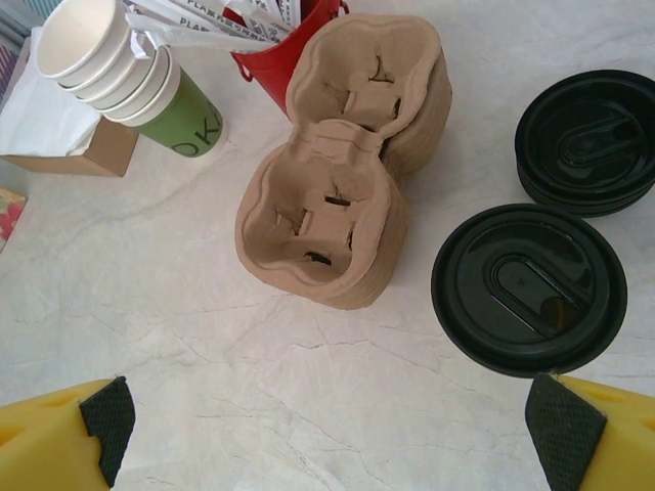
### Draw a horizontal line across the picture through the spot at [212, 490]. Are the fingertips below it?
No.

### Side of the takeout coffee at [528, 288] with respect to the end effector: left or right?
Right, that's it.

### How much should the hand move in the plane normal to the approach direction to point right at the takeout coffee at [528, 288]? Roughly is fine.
Move the gripper 0.10 m right and 0.03 m down.

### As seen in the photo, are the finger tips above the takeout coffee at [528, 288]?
No.

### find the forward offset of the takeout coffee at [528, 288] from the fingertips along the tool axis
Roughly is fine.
Still 0.10 m.

